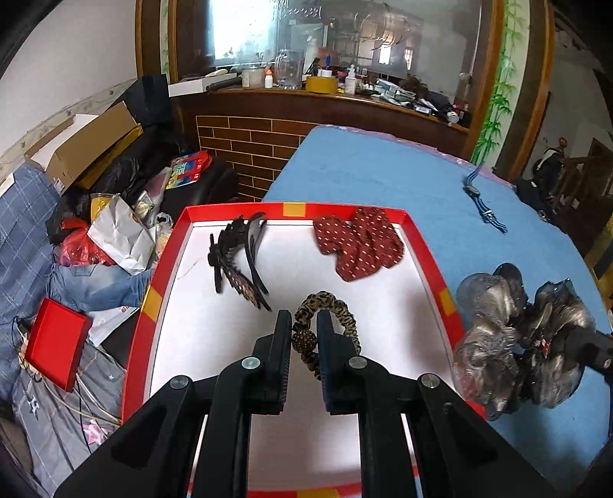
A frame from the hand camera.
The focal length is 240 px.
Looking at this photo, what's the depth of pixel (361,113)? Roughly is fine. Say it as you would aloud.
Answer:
sixty-five centimetres
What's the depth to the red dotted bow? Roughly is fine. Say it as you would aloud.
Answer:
twenty-two centimetres
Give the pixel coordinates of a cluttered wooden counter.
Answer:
(343,99)
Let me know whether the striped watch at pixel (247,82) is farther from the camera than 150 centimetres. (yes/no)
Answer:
not in view
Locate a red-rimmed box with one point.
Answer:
(418,234)
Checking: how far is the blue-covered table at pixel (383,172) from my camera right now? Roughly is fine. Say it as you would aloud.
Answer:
forty-one centimetres
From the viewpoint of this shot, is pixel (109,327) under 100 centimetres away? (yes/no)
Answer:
yes
